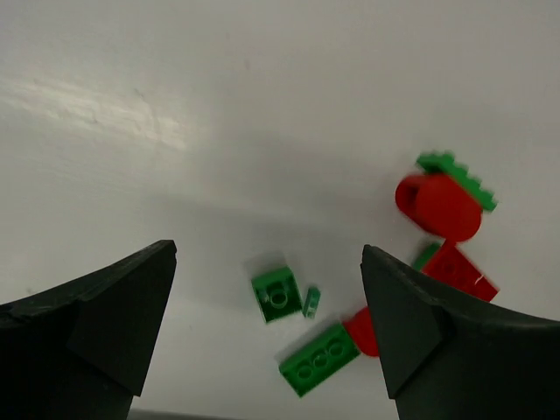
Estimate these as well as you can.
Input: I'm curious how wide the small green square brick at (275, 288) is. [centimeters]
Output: Close to 3.1 cm.
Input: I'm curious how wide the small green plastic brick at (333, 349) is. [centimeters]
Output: Close to 3.3 cm.
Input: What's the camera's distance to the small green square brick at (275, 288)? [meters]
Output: It's about 0.257 m away.
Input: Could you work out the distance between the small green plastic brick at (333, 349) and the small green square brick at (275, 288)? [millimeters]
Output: Straight line: 81 mm.
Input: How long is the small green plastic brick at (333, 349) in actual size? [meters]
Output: around 0.063 m
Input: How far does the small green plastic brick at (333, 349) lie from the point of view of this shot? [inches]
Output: It's roughly 11.3 in from the lens.
